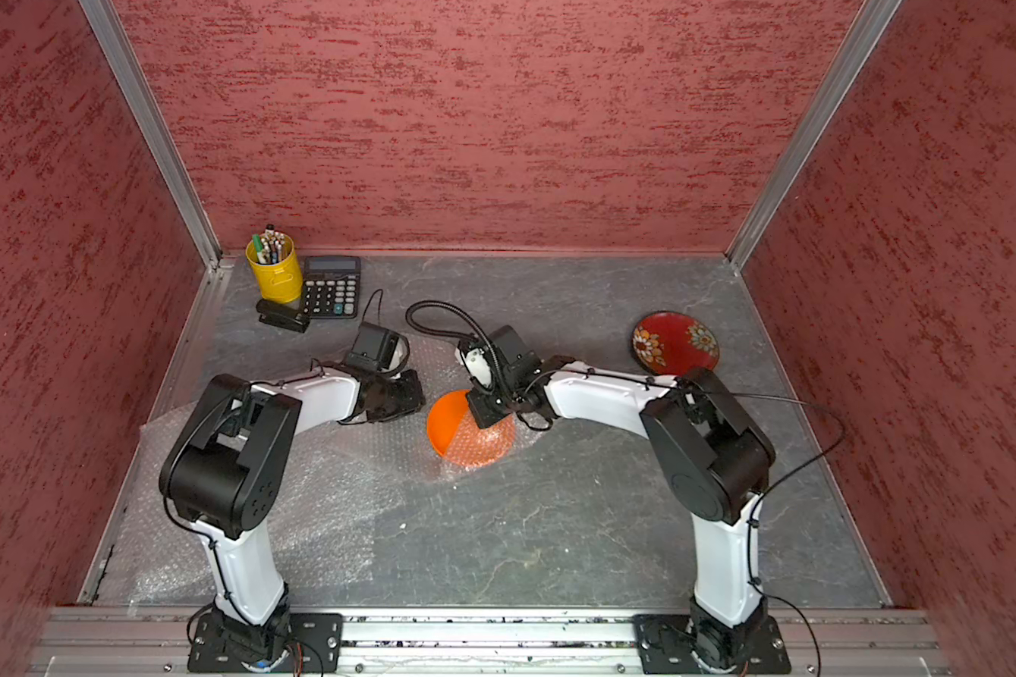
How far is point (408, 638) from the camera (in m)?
0.77
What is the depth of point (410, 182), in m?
1.11
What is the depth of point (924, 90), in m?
0.79
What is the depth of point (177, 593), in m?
0.79
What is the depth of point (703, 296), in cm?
116.8
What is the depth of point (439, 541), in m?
0.85
